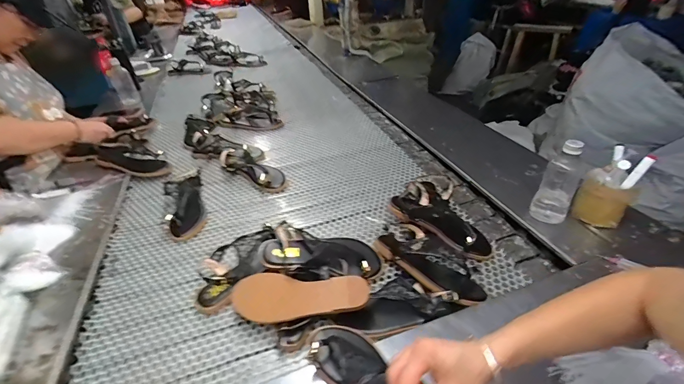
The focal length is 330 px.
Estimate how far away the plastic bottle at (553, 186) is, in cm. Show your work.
Edge pixels: (576, 139), (544, 222)
Actual span: about 18.3 cm
Span in pixels = sqrt((576 - 544)^2 + (222 - 139)^2) = 89 px
Distance = focal length * actual span / span in pixels = 330 * 18.3 / 89 = 67.9 cm
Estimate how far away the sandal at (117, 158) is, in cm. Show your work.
Edge pixels: (67, 149), (171, 171)
Actual span: about 31.1 cm
Span in pixels = sqrt((171 - 67)^2 + (171 - 149)^2) = 106 px
Distance = focal length * actual span / span in pixels = 330 * 31.1 / 106 = 96.8 cm
